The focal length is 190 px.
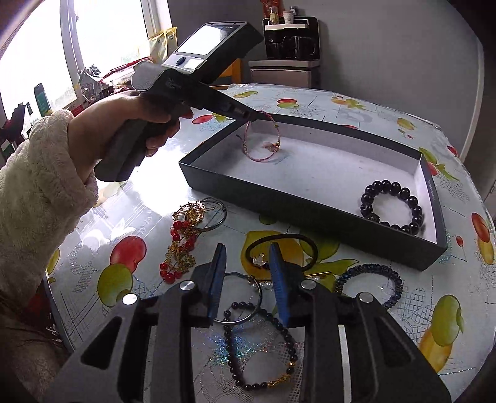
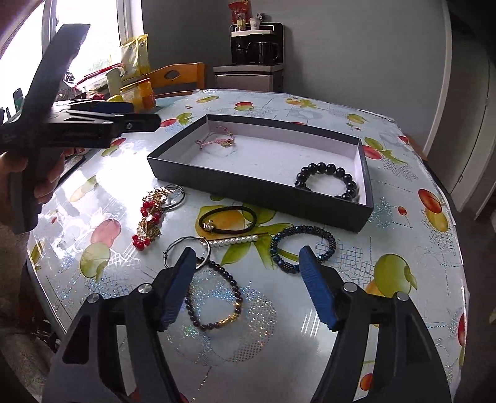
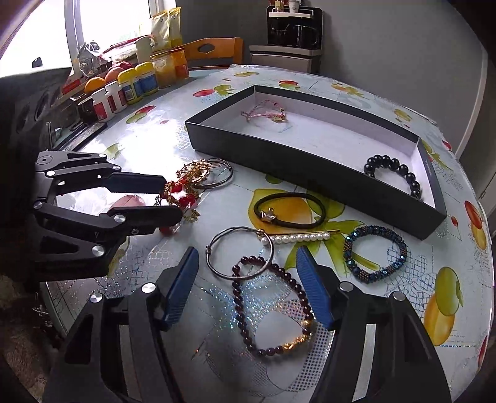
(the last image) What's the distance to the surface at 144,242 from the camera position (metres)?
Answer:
~0.147 metres
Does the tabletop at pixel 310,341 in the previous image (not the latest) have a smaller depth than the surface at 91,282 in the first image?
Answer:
yes
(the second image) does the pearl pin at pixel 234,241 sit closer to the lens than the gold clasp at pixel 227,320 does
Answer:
no
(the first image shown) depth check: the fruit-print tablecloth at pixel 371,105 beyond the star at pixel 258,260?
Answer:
yes
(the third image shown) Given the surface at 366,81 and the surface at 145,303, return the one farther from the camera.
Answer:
the surface at 366,81
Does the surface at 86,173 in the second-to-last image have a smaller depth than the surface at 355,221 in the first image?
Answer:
no
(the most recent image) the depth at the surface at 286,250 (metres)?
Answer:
~0.140 metres
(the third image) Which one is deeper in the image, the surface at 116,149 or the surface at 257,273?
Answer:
the surface at 116,149
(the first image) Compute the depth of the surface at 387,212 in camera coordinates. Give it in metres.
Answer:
~0.168 metres
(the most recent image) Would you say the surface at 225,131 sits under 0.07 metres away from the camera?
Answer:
no
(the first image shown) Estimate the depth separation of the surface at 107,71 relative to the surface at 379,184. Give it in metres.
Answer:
~0.395 metres
